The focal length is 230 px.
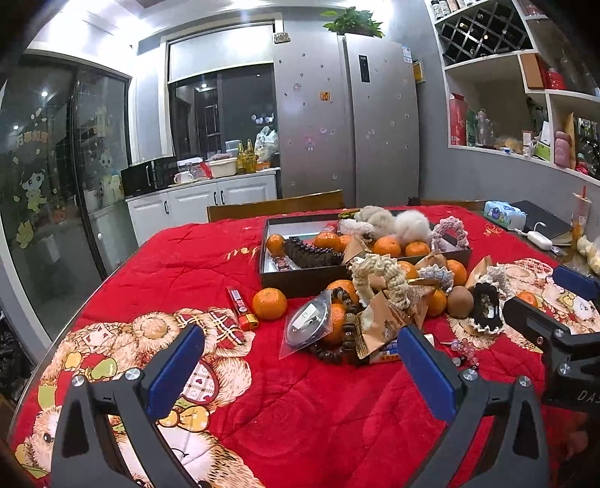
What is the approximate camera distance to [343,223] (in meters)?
0.386

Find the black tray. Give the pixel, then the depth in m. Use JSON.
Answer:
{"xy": [300, 282], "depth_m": 0.267}

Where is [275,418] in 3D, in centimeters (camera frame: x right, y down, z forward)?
(-1.8, 11.9, 14.0)

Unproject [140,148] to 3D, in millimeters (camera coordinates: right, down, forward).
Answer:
(-1569, -1069, 1650)

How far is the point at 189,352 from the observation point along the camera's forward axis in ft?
0.293

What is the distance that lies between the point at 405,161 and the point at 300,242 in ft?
4.179

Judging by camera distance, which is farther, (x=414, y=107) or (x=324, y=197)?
(x=414, y=107)

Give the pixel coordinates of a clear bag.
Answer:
(308, 322)

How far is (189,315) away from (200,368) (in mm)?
87

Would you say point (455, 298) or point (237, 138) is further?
point (237, 138)

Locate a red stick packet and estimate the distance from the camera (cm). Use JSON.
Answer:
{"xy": [240, 307], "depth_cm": 25.2}

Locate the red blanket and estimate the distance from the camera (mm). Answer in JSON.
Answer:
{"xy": [180, 270], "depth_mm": 353}

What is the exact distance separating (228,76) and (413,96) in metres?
1.608

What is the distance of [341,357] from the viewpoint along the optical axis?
17.8 centimetres

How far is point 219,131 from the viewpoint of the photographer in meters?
1.799

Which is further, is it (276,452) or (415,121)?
(415,121)

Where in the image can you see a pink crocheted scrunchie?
(448, 233)

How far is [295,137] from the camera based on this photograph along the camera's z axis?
3.804ft

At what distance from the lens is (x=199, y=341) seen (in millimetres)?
100

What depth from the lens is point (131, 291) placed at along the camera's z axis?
29.6 cm

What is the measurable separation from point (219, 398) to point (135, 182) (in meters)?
1.975

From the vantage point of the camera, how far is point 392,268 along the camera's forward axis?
198 mm

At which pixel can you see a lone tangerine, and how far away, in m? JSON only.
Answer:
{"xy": [269, 303], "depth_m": 0.240}
